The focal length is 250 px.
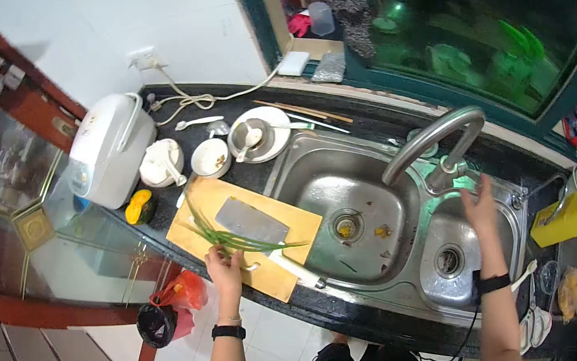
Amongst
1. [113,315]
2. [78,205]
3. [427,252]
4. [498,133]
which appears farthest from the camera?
[113,315]

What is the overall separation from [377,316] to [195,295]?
1.017 metres

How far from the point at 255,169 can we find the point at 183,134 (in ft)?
0.990

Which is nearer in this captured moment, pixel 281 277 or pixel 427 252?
pixel 281 277

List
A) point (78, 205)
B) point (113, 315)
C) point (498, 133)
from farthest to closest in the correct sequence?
1. point (113, 315)
2. point (78, 205)
3. point (498, 133)

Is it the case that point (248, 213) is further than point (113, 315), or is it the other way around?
point (113, 315)

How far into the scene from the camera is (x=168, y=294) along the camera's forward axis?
1183 mm

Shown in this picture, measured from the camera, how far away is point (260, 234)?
1.830 feet

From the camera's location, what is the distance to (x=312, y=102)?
65.3 cm

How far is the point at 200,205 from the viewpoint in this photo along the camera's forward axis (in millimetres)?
620

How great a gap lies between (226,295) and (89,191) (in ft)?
1.617

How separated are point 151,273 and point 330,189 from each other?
1050mm

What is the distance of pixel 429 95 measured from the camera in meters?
0.506

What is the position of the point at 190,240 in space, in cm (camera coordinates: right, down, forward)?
(-24.9, 15.2, 59.1)

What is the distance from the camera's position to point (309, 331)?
43.84 inches

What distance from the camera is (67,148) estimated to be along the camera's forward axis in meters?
0.604

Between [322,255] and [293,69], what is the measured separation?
526 millimetres

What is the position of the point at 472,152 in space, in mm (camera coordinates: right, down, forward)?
(485, -79, 526)

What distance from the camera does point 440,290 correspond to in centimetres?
57.3

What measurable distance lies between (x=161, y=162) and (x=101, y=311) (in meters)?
1.246

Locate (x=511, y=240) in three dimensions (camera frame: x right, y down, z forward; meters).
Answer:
(0.576, 0.146, 0.435)

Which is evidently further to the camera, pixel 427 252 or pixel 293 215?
pixel 427 252

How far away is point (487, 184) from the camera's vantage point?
0.368m
